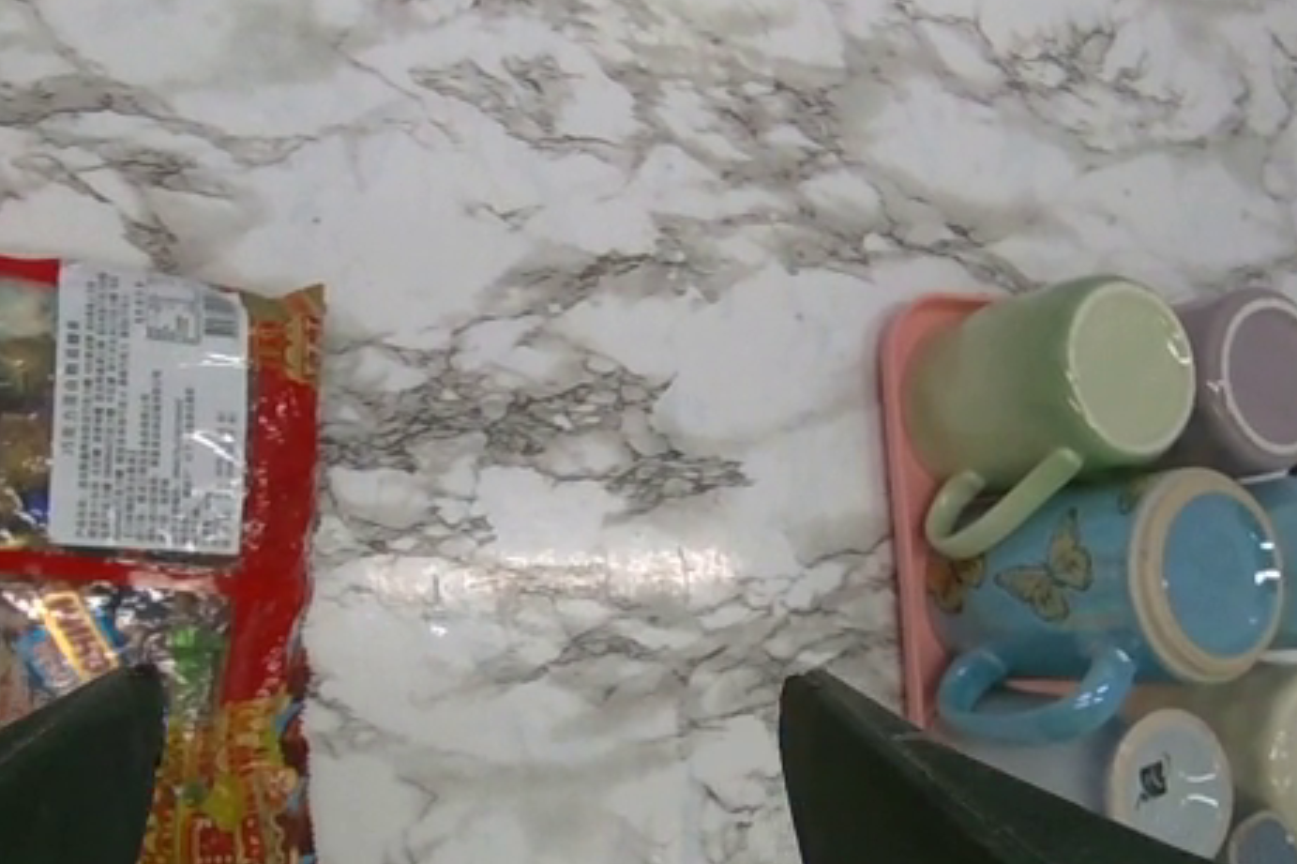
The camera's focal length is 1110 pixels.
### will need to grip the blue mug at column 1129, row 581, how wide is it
0.082 m

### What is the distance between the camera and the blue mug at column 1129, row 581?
0.409 m

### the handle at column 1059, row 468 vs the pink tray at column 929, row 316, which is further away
the pink tray

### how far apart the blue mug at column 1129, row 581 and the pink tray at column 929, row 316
0.169 m

